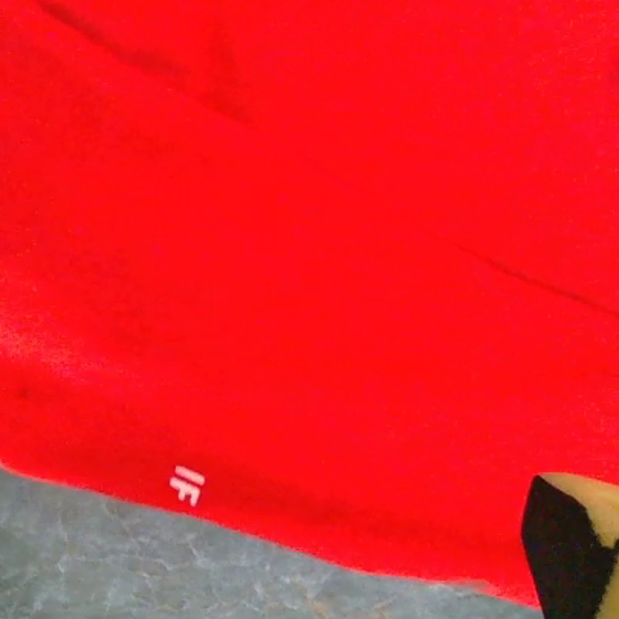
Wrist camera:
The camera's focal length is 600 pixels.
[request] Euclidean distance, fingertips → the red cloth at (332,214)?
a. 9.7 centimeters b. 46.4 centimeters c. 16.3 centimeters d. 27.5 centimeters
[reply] a
